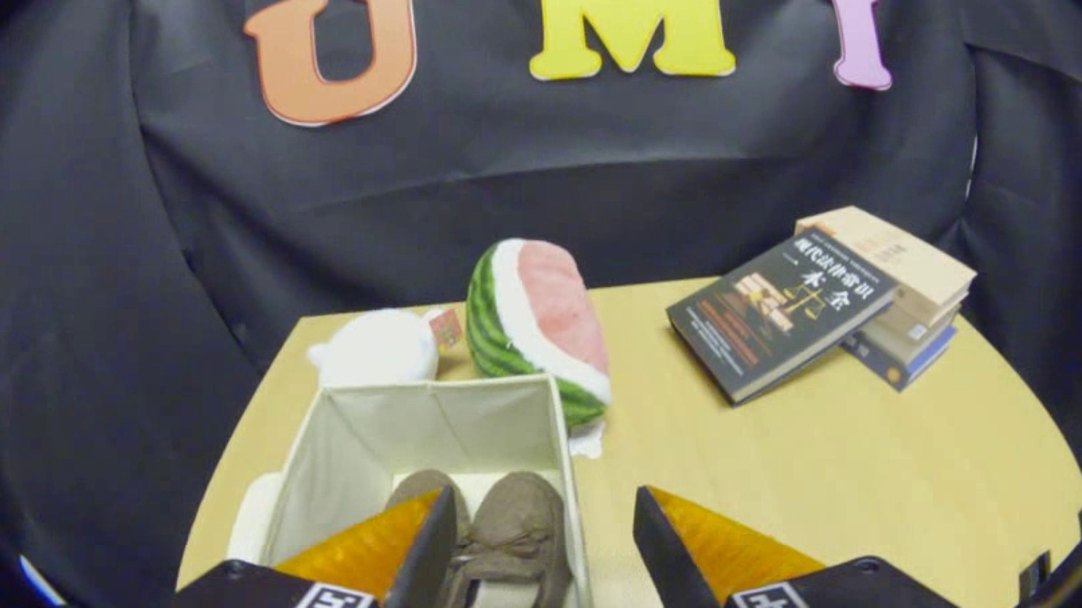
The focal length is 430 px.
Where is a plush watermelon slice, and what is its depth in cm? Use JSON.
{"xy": [530, 309], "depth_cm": 44.2}
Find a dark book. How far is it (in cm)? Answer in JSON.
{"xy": [776, 313], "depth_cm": 48.8}
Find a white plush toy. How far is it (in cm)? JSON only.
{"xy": [381, 349], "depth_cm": 45.2}
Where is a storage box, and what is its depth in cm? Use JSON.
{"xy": [477, 430], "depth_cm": 34.6}
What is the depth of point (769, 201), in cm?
75.0
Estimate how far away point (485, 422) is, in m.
0.34
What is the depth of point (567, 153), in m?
0.68
